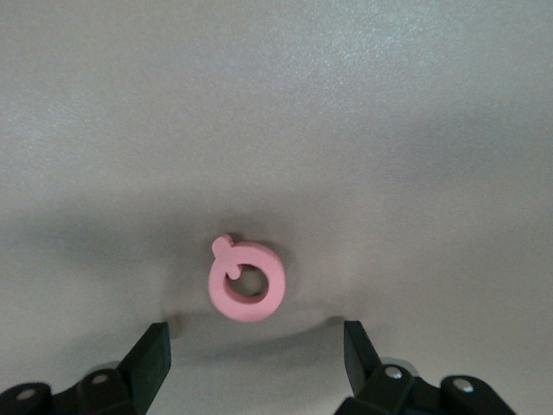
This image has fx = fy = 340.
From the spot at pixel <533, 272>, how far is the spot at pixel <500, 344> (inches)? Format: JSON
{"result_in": 1.5}

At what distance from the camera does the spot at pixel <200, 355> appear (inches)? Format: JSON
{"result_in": 6.0}

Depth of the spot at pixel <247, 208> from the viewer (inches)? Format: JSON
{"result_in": 5.5}

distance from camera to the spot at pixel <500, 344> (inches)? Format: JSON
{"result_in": 6.3}

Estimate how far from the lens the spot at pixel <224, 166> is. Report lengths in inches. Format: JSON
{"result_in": 5.4}

